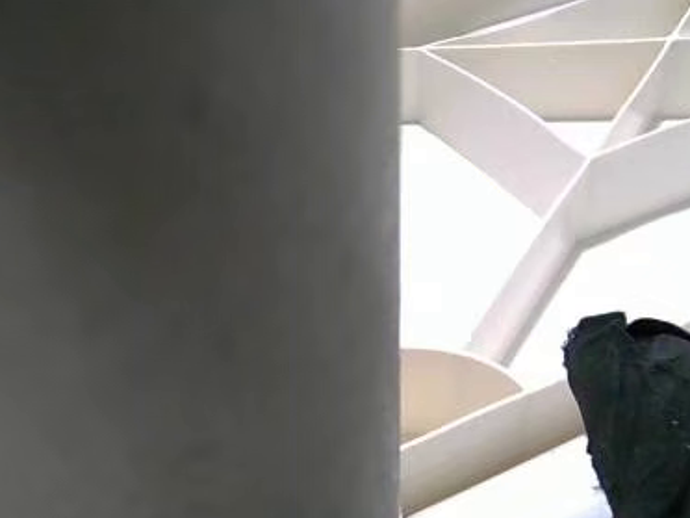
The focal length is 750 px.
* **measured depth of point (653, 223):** 24.2cm
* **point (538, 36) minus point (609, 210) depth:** 8.9cm
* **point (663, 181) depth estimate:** 24.5cm
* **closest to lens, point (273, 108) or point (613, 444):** point (273, 108)
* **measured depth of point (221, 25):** 4.0cm
